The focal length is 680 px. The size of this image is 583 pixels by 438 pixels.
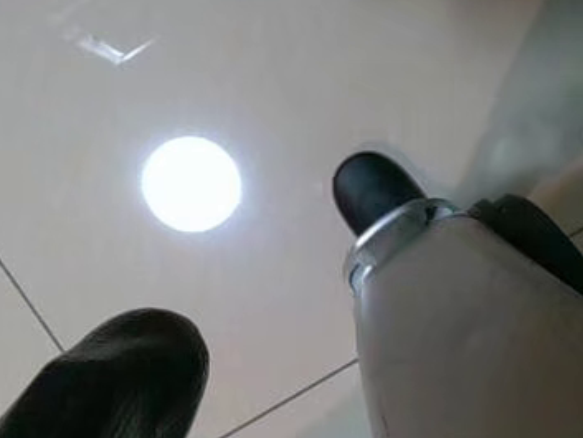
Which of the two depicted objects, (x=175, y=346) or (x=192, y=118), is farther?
(x=192, y=118)

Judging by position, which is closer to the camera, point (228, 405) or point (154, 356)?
point (154, 356)

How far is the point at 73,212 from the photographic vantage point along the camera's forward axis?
601 millimetres

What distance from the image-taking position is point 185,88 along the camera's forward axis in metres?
0.58

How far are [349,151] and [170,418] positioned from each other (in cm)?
49.2

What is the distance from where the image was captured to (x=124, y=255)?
0.60 m

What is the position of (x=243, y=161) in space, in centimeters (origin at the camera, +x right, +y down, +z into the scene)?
(-3.9, -4.7, 58.2)

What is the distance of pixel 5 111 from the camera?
1.955 ft

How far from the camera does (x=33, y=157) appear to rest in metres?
0.60

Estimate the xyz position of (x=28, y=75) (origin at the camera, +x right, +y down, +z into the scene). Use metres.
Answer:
(-0.213, -0.116, 0.589)

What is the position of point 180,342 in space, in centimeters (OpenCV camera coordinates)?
(-1.5, 1.7, 9.4)

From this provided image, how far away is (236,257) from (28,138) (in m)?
0.20

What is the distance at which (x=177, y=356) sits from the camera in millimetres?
91

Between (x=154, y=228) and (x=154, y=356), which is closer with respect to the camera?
(x=154, y=356)

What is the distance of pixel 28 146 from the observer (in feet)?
1.96

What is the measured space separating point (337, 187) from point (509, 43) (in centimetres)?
18.0

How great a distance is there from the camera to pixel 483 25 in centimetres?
54.7

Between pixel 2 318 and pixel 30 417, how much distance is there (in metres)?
0.60

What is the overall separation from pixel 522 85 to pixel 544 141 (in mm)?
49

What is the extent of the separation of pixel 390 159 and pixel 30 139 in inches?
11.88

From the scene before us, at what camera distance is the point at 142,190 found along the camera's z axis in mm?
593
